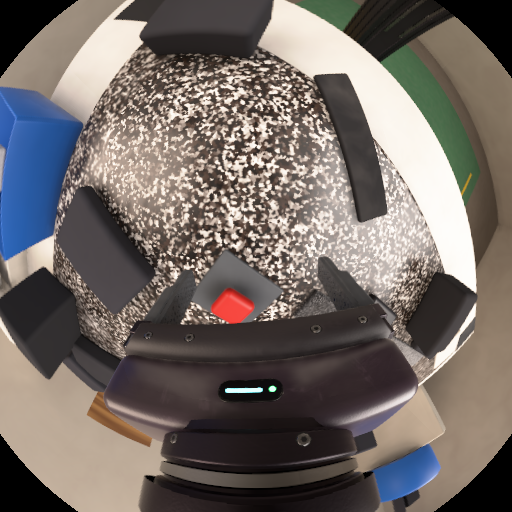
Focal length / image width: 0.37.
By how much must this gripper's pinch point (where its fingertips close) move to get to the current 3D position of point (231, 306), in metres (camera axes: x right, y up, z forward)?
(-0.029, -0.046, 0.059)

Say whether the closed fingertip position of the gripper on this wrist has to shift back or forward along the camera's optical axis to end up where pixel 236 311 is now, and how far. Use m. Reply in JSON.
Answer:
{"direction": "forward", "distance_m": 0.062}

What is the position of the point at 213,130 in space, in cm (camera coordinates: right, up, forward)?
(-4.9, 14.4, 17.9)

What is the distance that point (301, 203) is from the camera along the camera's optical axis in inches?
8.43

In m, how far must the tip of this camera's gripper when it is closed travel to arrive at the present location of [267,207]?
0.091

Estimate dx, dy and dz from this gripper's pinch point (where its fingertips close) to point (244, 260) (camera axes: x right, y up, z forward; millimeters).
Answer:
(-14, 10, 79)

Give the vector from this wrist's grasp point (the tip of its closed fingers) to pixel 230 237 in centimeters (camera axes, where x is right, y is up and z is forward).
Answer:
(-3.1, 3.8, 6.7)

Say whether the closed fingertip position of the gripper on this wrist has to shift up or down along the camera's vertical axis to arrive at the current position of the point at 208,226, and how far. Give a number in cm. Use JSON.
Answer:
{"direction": "up", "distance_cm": 5.2}

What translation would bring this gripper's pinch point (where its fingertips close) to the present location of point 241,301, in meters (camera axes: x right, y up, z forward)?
(-0.017, -0.040, 0.059)

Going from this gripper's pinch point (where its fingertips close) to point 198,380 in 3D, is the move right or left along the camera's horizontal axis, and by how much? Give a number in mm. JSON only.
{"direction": "left", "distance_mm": 18}

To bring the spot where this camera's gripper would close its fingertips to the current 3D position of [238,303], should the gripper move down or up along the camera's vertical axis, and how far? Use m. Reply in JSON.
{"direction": "down", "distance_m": 0.042}

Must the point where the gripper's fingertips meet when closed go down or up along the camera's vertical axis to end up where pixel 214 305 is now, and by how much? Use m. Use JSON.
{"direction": "down", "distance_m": 0.047}

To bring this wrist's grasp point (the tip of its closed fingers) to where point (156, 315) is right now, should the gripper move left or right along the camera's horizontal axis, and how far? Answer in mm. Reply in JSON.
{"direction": "left", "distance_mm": 61}

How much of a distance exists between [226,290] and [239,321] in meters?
0.047

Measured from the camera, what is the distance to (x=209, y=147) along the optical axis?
18.7cm

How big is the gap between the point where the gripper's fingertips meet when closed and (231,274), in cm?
8.7

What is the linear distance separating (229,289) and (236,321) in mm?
46

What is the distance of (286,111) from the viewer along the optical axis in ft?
0.558

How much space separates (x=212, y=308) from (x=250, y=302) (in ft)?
0.161

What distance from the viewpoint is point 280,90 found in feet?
0.520
